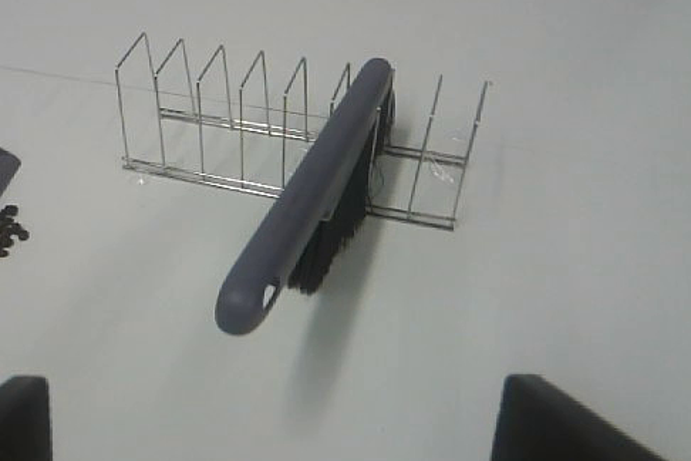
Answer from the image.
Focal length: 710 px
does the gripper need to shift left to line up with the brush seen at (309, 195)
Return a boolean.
False
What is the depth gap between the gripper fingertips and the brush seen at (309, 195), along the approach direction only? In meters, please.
0.329 meters
